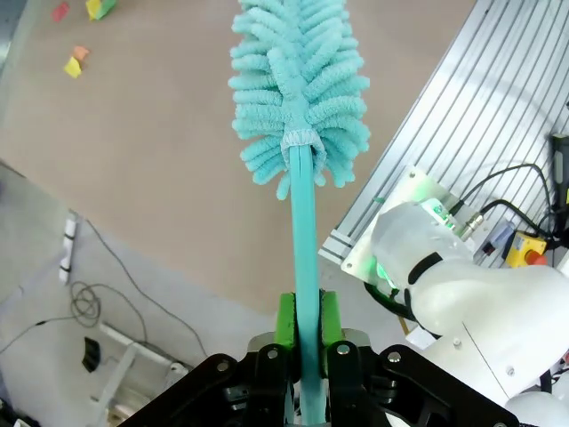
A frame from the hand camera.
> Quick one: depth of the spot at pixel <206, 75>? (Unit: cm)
Roughly 38 cm from the viewpoint.
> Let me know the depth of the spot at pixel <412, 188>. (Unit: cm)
Estimated at 56 cm.
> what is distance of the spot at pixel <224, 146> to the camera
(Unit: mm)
411 mm from the camera.
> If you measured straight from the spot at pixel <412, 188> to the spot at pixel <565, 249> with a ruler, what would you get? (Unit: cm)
46 cm or so.
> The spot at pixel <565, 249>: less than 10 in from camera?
no
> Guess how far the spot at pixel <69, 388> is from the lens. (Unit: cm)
Depth: 197 cm.
